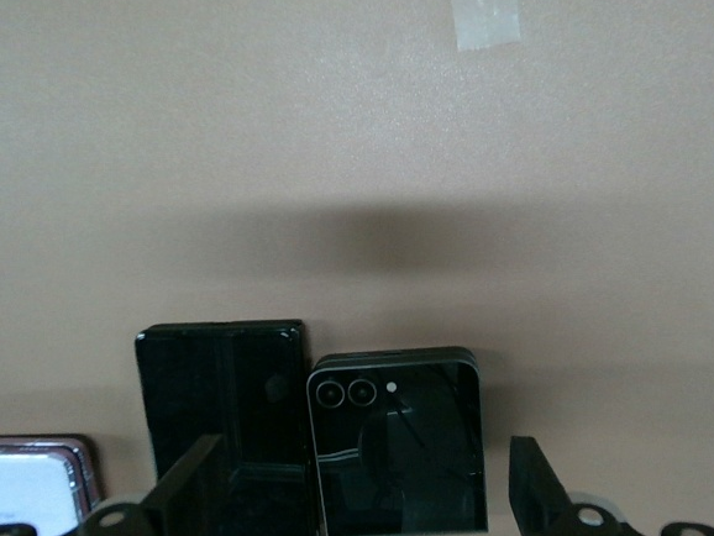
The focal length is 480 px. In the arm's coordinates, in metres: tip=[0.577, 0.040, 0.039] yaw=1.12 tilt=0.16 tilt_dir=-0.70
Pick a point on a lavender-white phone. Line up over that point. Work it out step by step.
Lavender-white phone: pixel (40, 482)
Spot straight below the gripper: (377, 396)
Error right in the picture ≈ -0.148 m
Error up in the picture ≈ -0.038 m
Picture right, in the arm's axes = (cos(yaw), sin(yaw)) = (cos(1.12), sin(1.12)) = (0.436, 0.900)
Picture up, in the arm's axes = (-sin(yaw), cos(yaw)) = (-0.900, 0.436)
Move = error right · picture right + error up · picture up = -0.148 · (0.436, 0.900) + (-0.038) · (-0.900, 0.436) = (-0.030, -0.150) m
New position = tip + move = (0.577, 0.040) + (-0.030, -0.150) = (0.547, -0.110) m
Length of the move = √((-0.030)² + (-0.150)²) = 0.153 m
Already lined up (within 0.02 m)? 0.153 ≥ 0.02, so no
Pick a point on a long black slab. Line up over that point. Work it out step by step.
Long black slab: pixel (222, 395)
Spot straight below the gripper: (377, 396)
Error right in the picture ≈ -0.066 m
Error up in the picture ≈ -0.001 m
Picture right, in the arm's axes = (cos(yaw), sin(yaw)) = (cos(1.12), sin(1.12)) = (0.436, 0.900)
Picture up, in the arm's axes = (-sin(yaw), cos(yaw)) = (-0.900, 0.436)
Move = error right · picture right + error up · picture up = -0.066 · (0.436, 0.900) + (-0.001) · (-0.900, 0.436) = (-0.028, -0.060) m
New position = tip + move = (0.577, 0.040) + (-0.028, -0.060) = (0.549, -0.020) m
Length of the move = √((-0.028)² + (-0.060)²) = 0.066 m
Already lined up (within 0.02 m)? 0.066 ≥ 0.02, so no
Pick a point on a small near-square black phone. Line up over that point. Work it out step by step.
Small near-square black phone: pixel (398, 446)
Spot straight below the gripper: (377, 396)
Error right in the picture ≈ 0.008 m
Error up in the picture ≈ -0.023 m
Picture right, in the arm's axes = (cos(yaw), sin(yaw)) = (cos(1.12), sin(1.12)) = (0.436, 0.900)
Picture up, in the arm's axes = (-sin(yaw), cos(yaw)) = (-0.900, 0.436)
Move = error right · picture right + error up · picture up = 0.008 · (0.436, 0.900) + (-0.023) · (-0.900, 0.436) = (0.024, -0.003) m
New position = tip + move = (0.577, 0.040) + (0.024, -0.003) = (0.601, 0.037) m
Length of the move = √(0.024² + (-0.003)²) = 0.024 m
Already lined up (within 0.02 m)? 0.024 ≥ 0.02, so no
